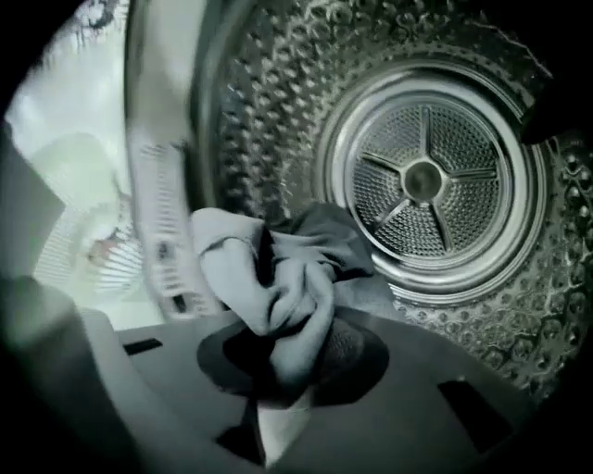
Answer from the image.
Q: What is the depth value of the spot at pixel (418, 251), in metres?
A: Around 0.29 metres.
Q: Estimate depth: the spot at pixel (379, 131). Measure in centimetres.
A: Looks like 29 centimetres.
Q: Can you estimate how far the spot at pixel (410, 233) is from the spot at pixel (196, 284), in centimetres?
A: approx 43 centimetres
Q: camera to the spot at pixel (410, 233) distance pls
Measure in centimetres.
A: About 30 centimetres.
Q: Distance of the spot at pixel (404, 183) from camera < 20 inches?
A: Yes.
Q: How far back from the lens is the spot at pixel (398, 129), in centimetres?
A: Close to 25 centimetres.
